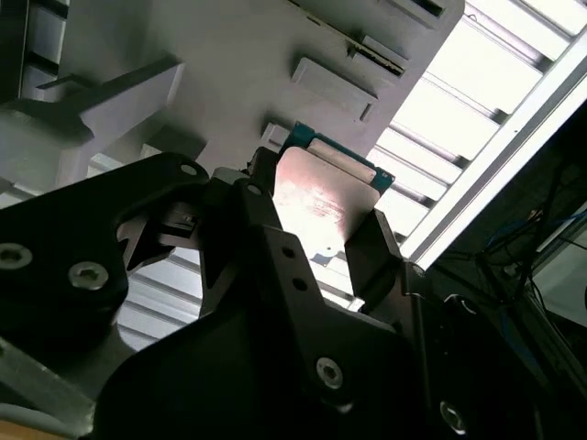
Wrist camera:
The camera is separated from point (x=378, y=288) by 0.128 meters.
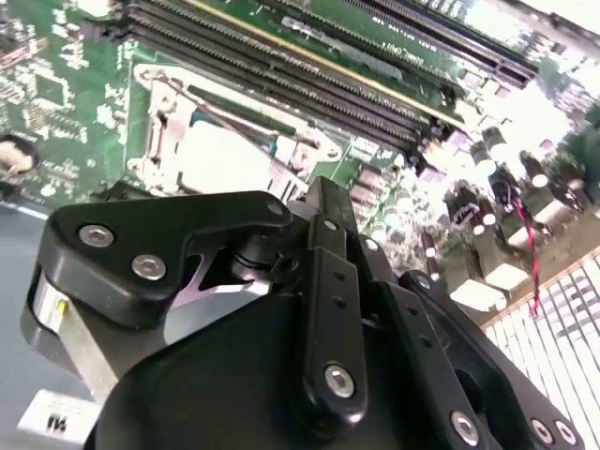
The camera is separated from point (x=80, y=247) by 0.068 meters.
